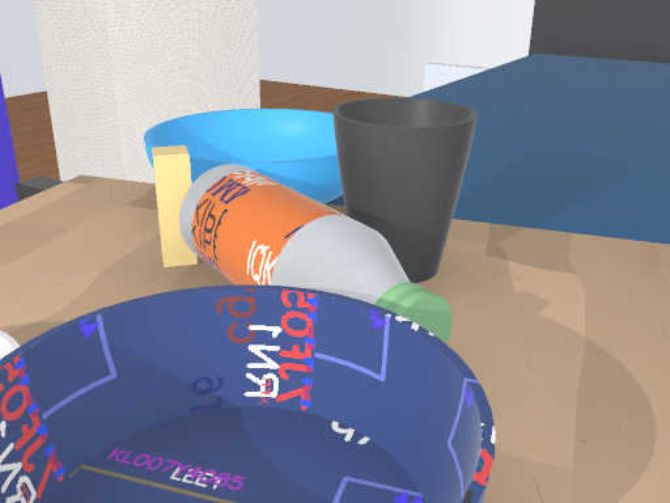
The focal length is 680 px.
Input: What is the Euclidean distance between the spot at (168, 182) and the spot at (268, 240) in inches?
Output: 3.4
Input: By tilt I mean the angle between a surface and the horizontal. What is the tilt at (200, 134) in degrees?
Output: 73
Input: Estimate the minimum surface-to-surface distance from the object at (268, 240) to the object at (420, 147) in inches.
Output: 0.6
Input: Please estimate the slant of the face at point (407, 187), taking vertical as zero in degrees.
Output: 9
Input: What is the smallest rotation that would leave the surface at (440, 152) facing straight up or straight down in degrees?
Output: 83
